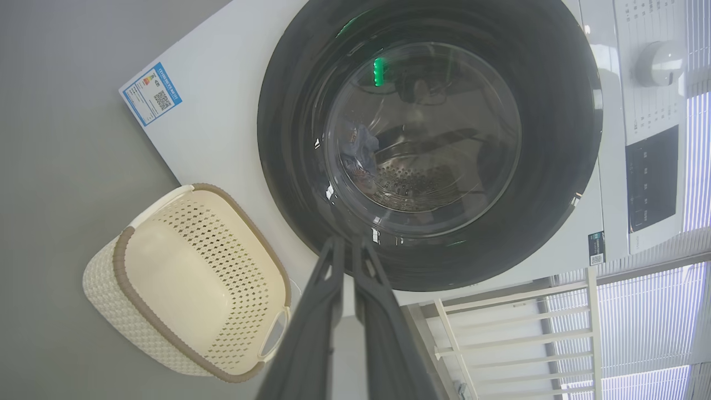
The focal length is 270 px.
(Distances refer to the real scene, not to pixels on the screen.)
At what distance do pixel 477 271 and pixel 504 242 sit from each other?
67mm

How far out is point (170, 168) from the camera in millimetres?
558

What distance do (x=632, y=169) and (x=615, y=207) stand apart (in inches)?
2.54

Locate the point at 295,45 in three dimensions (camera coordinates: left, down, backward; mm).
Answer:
(88, -238, -382)

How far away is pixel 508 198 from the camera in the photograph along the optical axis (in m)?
0.432

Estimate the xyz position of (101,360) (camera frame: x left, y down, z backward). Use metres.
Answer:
(0.356, 0.207, -0.355)

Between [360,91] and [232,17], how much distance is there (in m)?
0.226

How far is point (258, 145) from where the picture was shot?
47.6cm

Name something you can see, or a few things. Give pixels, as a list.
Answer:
- white railing (500, 327)

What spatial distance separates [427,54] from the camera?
1.285 ft

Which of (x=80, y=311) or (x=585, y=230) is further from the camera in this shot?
(x=585, y=230)

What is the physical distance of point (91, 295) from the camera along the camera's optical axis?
336 mm

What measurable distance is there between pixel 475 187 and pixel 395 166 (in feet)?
0.461

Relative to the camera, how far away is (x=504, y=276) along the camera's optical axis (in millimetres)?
491

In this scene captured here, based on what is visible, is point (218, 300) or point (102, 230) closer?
point (102, 230)

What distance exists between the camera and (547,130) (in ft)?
1.225

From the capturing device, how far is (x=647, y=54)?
34.6 centimetres

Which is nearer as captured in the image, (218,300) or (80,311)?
(80,311)
